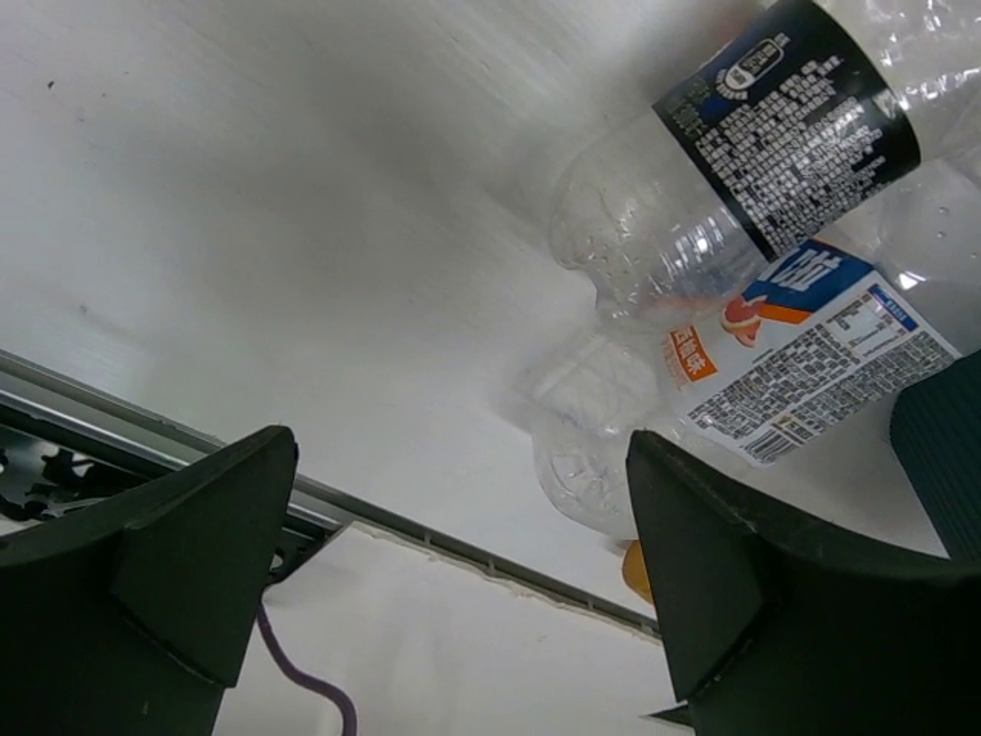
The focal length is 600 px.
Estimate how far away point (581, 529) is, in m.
0.362
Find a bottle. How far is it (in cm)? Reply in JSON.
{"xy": [830, 100], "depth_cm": 13.7}
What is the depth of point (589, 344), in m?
0.258
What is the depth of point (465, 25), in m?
0.173
